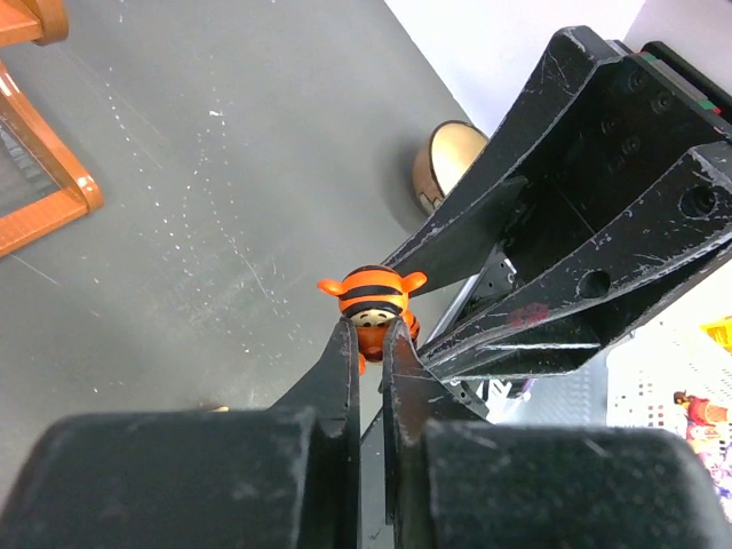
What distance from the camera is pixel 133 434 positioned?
33 mm

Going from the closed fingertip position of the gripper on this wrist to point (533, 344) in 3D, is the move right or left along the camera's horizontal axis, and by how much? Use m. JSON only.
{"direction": "right", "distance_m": 0.057}

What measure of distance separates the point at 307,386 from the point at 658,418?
0.724 m

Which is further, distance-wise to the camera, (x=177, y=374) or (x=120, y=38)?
(x=120, y=38)

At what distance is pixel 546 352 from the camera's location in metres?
0.174

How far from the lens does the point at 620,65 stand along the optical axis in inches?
4.99

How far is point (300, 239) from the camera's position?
0.431m

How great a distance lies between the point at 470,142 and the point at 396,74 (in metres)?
0.139

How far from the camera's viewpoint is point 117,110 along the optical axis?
0.363 meters

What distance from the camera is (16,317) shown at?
0.293 metres

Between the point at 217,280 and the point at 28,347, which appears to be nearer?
the point at 28,347

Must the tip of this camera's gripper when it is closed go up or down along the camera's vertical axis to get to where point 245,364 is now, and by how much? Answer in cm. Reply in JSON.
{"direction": "down", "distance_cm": 5.5}

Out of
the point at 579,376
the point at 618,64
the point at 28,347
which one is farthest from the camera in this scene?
the point at 579,376

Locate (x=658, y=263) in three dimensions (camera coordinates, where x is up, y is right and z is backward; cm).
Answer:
(0.3, 7.7, -11.9)

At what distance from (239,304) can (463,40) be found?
493mm

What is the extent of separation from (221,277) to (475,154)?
0.329 m

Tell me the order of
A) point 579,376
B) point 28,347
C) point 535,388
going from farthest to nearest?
point 579,376 → point 535,388 → point 28,347

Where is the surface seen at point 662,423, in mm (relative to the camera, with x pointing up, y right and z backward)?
(-216, 423, -643)

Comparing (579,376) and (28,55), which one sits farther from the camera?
(579,376)

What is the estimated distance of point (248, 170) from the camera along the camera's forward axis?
0.418 metres

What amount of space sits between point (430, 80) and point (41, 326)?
20.76 inches

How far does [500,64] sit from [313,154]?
0.332 m

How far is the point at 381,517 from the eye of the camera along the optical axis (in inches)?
2.59

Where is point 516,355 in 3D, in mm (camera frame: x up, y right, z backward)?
(-31, 56, -173)

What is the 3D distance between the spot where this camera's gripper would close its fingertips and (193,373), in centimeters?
24.9

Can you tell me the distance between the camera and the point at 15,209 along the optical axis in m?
0.304

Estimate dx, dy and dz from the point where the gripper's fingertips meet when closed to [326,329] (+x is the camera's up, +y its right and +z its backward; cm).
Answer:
(-3.3, -4.4, -27.5)
